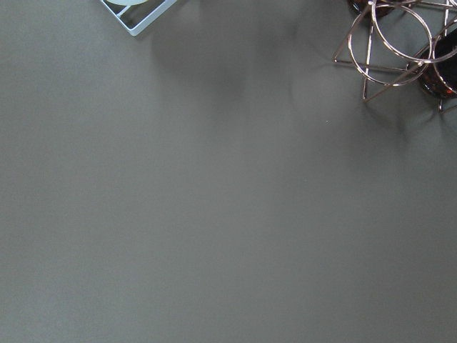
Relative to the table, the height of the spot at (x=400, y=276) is zero centimetres.
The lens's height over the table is thirty-eight centimetres.
